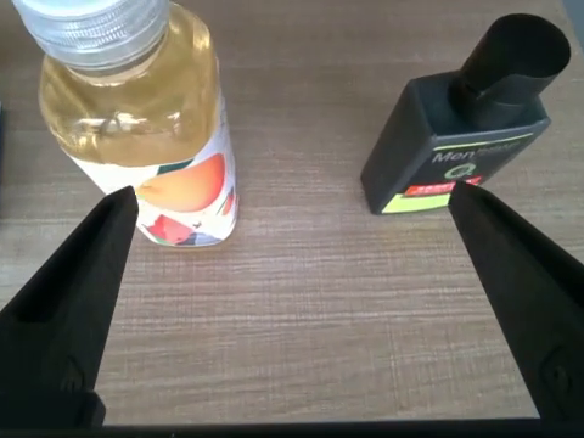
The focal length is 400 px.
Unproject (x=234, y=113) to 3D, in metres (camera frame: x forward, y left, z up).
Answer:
(0.292, 0.044, 0.079)

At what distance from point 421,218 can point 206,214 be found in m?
0.152

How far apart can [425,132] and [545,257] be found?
4.02 inches

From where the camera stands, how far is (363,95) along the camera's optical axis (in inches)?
12.06

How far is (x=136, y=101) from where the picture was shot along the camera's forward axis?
118 mm

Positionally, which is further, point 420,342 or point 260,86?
point 260,86

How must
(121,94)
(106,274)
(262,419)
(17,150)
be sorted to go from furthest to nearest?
(17,150)
(262,419)
(121,94)
(106,274)

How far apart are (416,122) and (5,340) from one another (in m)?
0.175

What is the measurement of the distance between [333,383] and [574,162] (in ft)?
0.766

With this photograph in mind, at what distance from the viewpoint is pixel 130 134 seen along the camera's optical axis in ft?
0.396

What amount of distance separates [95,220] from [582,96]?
1.194ft

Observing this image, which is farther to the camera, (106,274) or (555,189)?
(555,189)

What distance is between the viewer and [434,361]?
0.240m

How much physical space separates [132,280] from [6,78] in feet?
0.642

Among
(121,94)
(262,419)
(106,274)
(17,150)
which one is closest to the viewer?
(106,274)

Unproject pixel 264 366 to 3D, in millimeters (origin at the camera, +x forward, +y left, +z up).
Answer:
(232, 17, -87)

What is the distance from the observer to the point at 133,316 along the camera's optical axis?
23.6cm

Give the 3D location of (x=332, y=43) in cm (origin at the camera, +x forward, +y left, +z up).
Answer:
(32.3, -3.2, 14.4)

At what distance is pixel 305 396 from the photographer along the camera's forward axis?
0.228 m

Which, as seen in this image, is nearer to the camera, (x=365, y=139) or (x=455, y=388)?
(x=455, y=388)

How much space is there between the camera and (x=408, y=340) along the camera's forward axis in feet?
0.800

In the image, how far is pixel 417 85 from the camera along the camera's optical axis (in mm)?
185

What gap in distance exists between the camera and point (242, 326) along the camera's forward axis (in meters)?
0.239
